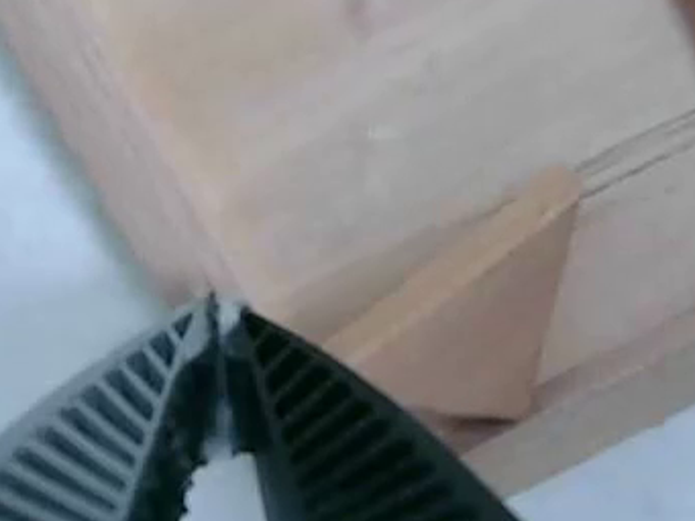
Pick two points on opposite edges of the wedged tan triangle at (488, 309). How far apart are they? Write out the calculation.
Real size ≈ 2.3 cm
Endpoints: (441, 251), (537, 370)
Apparent size = √((537 - 441)² + (370 - 251)²) = 153 px
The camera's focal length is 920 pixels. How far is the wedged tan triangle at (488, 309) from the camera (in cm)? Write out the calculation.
Depth = focal length × real size / apparent size = 920 × 2.3 / 153 = 13.8 cm
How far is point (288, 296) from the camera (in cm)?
13.0
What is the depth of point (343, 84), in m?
0.123
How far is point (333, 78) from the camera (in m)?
0.123
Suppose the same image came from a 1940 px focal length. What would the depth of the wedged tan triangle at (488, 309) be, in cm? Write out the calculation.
Depth = focal length × real size / apparent size = 1940 × 2.3 / 153 = 29.2 cm
